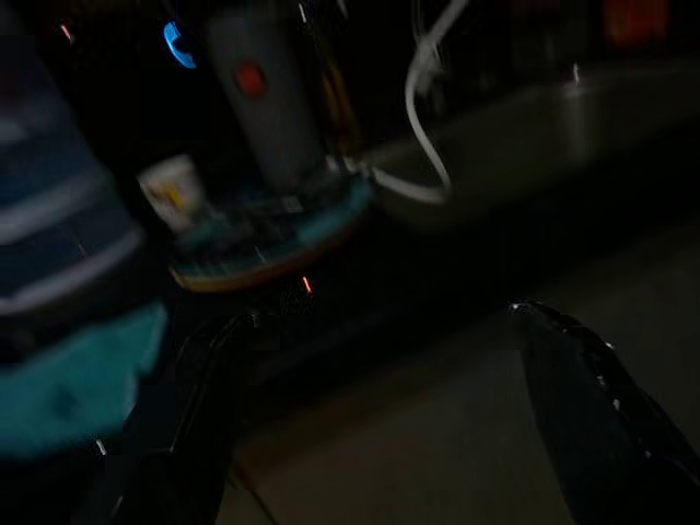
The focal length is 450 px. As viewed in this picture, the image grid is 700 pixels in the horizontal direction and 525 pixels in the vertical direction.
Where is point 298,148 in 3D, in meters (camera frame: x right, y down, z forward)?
(-0.086, -0.170, 0.675)

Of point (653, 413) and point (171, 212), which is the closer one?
point (653, 413)

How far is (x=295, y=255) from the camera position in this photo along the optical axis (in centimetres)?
37.2

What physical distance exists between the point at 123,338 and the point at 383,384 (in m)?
0.23

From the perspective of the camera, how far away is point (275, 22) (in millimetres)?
611

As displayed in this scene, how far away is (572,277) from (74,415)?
0.38 m

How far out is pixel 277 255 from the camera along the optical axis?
37.0 centimetres

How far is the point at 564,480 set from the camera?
8.1 cm

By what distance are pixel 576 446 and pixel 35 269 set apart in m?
0.63

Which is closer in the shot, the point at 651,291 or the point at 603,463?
the point at 603,463

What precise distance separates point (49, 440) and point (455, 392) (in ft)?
0.95

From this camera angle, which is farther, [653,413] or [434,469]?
[434,469]

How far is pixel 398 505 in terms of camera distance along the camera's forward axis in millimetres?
407

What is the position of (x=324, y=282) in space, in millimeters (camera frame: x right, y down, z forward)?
(-24, 18, 359)

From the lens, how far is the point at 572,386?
81 millimetres

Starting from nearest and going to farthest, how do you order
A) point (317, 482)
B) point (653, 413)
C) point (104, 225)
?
point (653, 413) < point (317, 482) < point (104, 225)

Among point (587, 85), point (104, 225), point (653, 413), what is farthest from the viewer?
point (587, 85)

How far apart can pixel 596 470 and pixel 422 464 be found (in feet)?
1.18

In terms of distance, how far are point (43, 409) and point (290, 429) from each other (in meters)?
0.17

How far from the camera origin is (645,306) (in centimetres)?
42.4

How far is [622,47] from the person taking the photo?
2.544ft

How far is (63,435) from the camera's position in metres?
0.26

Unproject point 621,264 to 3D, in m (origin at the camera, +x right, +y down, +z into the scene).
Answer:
(0.236, 0.004, 0.390)
